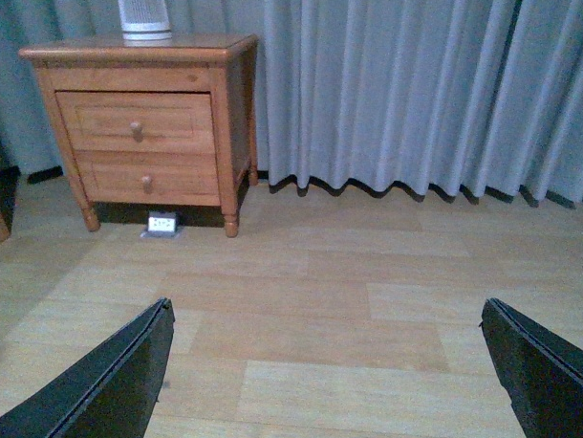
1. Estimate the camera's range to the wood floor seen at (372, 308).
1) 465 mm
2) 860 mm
2
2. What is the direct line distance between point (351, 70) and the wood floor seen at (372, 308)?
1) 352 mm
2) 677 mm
2
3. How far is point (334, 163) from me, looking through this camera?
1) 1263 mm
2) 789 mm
1
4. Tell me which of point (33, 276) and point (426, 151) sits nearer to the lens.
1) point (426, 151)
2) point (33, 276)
2
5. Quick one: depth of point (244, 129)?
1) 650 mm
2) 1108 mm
2
